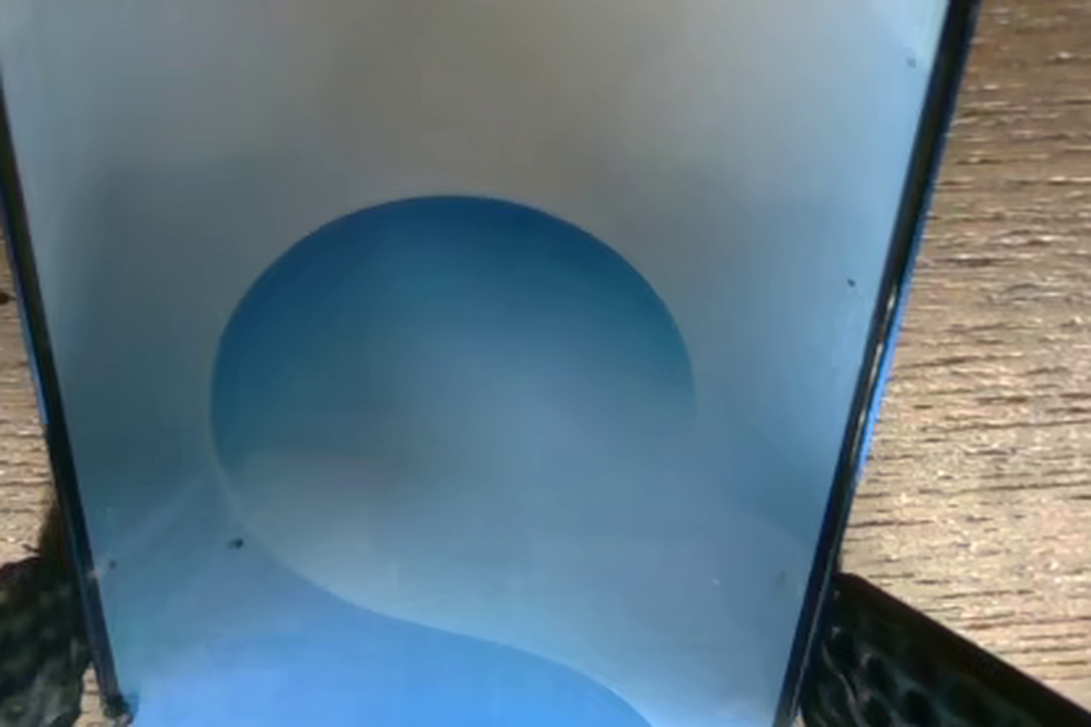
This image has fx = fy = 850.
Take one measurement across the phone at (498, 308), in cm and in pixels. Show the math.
True size: about 7.5 cm
Opposite edges: (24, 308), (898, 308)
Apparent size = 898 - 24 = 874 px
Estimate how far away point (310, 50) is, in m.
0.064
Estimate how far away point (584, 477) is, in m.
0.079
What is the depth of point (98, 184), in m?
0.068
